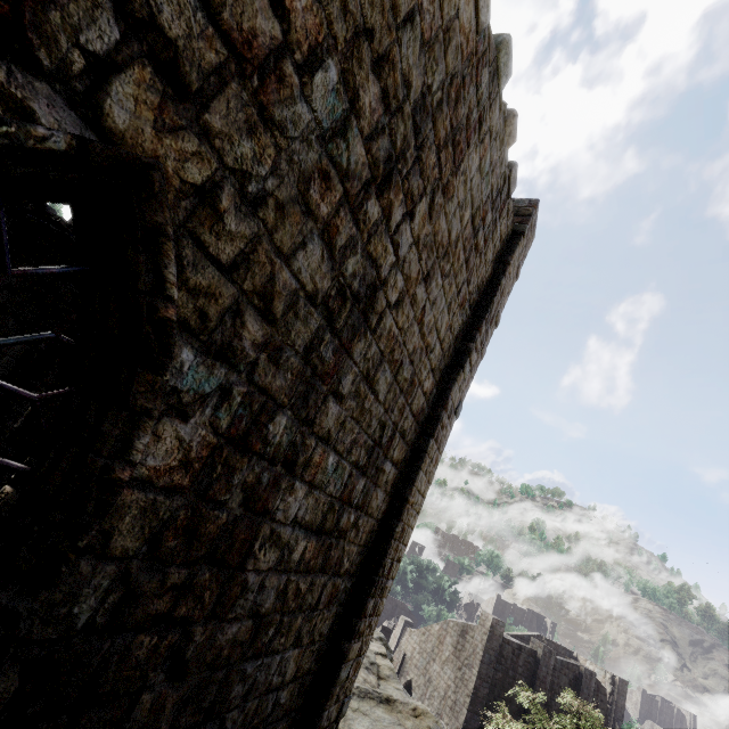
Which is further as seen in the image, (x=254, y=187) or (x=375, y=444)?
(x=375, y=444)

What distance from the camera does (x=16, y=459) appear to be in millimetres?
9391

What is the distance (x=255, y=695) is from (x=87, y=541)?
3.56m

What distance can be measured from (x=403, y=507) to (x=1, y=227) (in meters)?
6.46

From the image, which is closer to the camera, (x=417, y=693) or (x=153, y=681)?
(x=153, y=681)

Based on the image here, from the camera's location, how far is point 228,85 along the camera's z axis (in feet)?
7.06

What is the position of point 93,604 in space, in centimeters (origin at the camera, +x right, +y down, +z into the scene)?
(-170, 151, 229)

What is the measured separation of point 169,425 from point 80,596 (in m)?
1.10

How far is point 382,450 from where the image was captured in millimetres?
5809

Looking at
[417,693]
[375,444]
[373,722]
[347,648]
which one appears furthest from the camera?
[417,693]

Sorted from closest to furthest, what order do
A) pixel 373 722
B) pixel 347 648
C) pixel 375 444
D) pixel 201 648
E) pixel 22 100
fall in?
1. pixel 22 100
2. pixel 201 648
3. pixel 375 444
4. pixel 347 648
5. pixel 373 722

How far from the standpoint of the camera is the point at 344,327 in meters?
3.95

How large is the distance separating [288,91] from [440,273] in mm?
3889

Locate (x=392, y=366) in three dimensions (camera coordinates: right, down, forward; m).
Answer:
(0.41, 0.02, 5.32)

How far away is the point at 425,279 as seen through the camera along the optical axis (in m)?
5.52

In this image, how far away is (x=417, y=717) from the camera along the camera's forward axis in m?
8.79

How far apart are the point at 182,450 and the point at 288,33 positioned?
2895 mm

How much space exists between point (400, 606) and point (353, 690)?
175 ft

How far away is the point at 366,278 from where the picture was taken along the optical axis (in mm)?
4082

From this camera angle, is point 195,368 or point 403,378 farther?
point 403,378

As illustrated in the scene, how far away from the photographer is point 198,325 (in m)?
2.44

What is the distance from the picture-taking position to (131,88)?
1.75 metres

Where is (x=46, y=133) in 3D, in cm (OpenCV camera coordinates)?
(-134, -97, 153)
